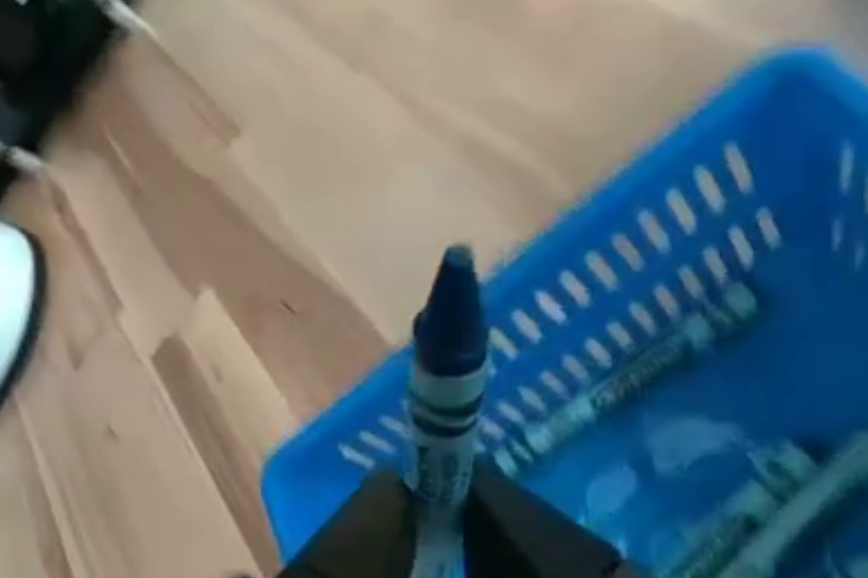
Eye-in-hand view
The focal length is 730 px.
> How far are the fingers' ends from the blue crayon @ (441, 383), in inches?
It measures 1.2 inches.
